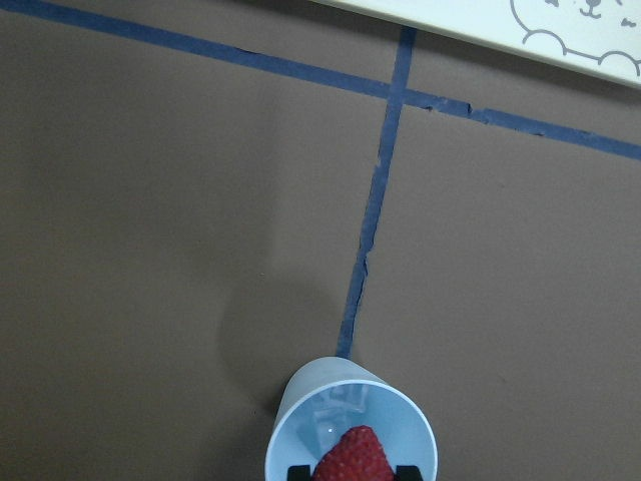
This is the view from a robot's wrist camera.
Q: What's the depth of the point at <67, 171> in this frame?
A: 269 mm
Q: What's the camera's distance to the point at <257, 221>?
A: 281 mm
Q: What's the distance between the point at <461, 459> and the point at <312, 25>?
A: 287 mm
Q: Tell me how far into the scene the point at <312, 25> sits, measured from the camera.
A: 283 mm
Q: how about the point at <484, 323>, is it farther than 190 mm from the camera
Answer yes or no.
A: yes
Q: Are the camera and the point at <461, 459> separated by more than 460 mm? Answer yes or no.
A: no
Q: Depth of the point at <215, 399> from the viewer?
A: 279 mm
